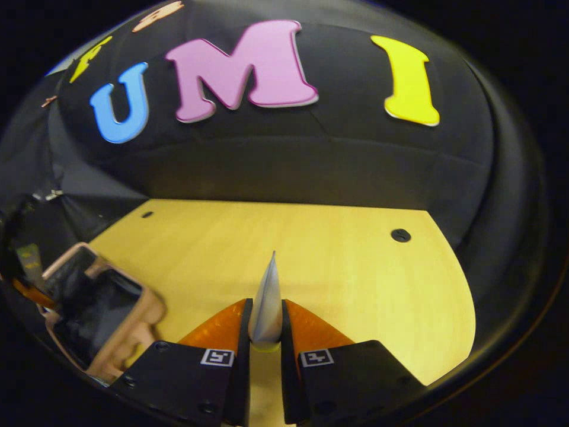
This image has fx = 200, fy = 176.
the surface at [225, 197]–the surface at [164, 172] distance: 24 cm.
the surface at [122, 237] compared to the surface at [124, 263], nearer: The surface at [124, 263].
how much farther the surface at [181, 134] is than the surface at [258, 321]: 33 cm.
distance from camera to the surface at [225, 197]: 58 cm.
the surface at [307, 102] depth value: 35 cm.
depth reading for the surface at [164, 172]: 52 cm.
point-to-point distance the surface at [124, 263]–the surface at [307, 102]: 66 cm.
